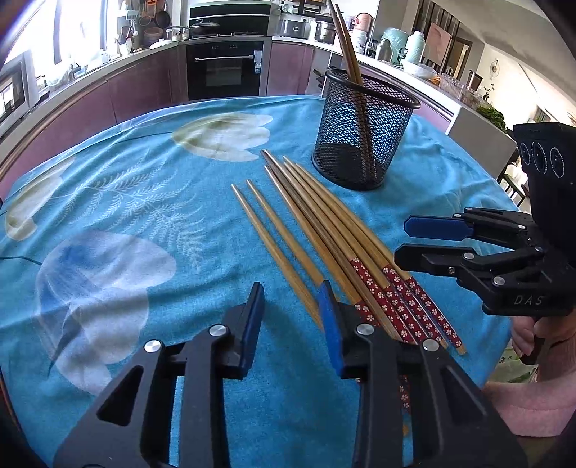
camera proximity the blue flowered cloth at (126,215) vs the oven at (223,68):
The blue flowered cloth
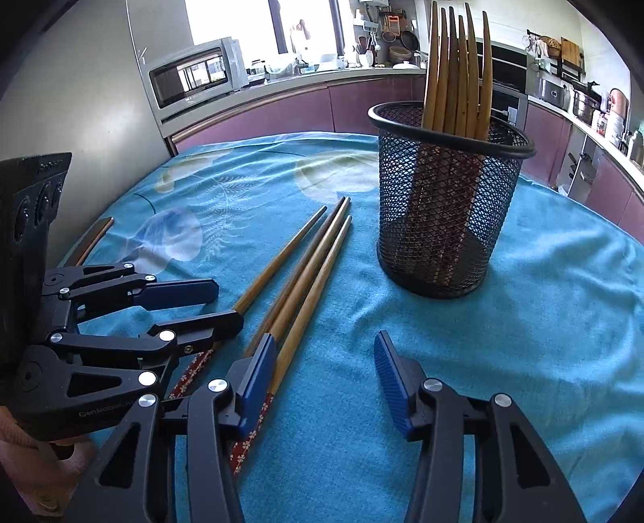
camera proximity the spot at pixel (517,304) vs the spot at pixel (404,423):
The spot at pixel (404,423)
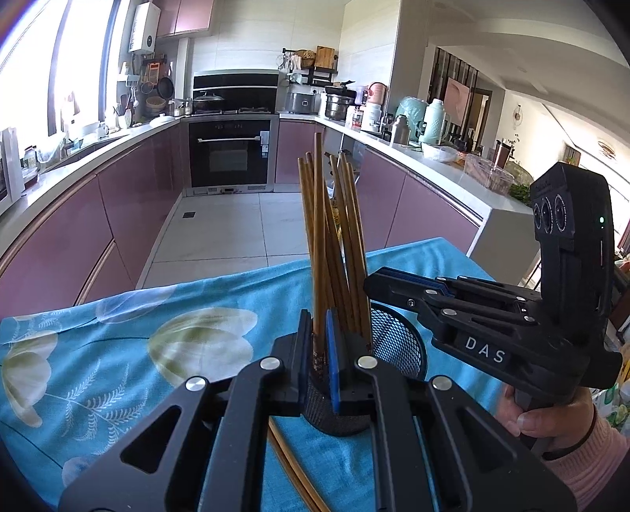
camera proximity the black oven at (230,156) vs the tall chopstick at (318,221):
The tall chopstick
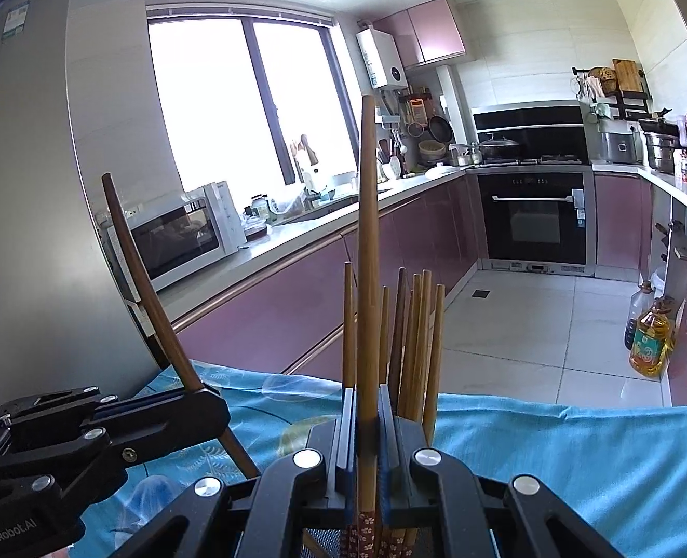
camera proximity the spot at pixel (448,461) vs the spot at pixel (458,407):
The spot at pixel (448,461)
